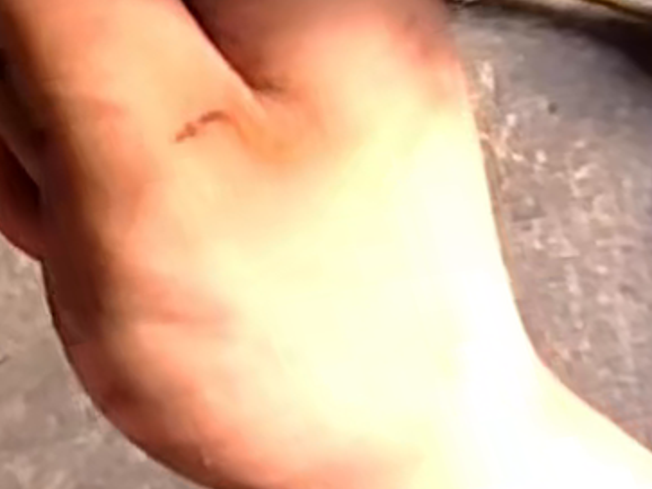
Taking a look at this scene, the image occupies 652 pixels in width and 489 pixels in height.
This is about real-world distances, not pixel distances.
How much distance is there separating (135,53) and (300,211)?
31 mm

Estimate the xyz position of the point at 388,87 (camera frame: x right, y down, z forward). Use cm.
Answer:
(0.9, -2.2, 19.3)

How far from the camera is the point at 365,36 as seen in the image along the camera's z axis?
7.57 inches

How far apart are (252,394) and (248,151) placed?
0.034 metres

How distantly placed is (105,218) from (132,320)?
15 mm

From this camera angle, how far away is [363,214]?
19.1 cm

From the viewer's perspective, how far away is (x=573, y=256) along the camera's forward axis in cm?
67.9

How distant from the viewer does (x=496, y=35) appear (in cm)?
65.8

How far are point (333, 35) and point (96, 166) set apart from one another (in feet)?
0.122

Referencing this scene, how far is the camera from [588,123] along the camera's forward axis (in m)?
0.672

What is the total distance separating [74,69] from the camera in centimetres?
18.2

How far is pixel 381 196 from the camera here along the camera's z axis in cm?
19.3

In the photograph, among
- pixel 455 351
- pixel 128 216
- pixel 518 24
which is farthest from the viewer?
pixel 518 24

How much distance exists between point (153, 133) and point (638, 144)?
0.529 metres

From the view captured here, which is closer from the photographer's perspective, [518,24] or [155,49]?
[155,49]

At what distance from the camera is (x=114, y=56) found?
183mm

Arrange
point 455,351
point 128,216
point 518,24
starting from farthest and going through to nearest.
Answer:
point 518,24 → point 455,351 → point 128,216

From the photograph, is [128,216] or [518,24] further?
[518,24]

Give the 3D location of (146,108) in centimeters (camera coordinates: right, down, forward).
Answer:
(-2.4, -1.8, 18.1)

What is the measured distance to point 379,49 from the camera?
193 millimetres

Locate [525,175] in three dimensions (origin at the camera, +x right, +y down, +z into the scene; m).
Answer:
(0.093, -0.033, 0.662)

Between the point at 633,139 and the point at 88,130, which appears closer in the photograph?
the point at 88,130
